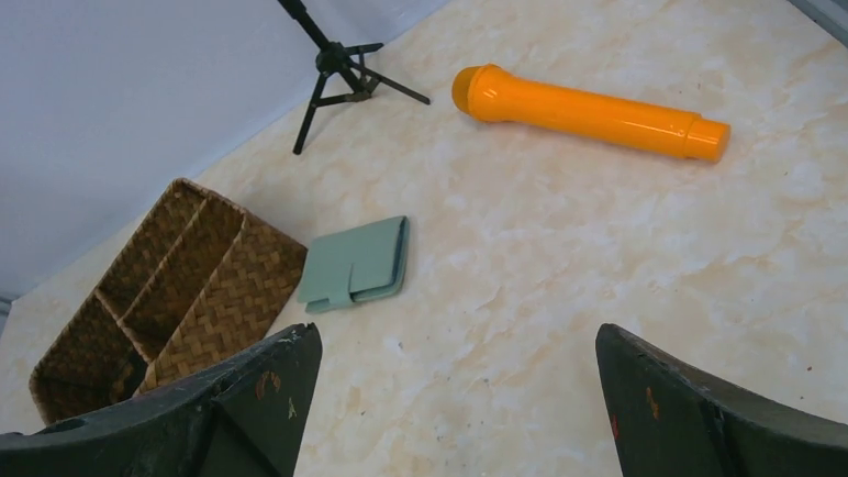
Prompt: Need to know: does aligning with the sage-green card holder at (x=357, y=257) require a leftward move of the jaws? (Y/N)
Response: Y

Prompt: if the hand moves 13 in straight ahead, does it still fall short of the sage-green card holder
(Y/N)
Response: N

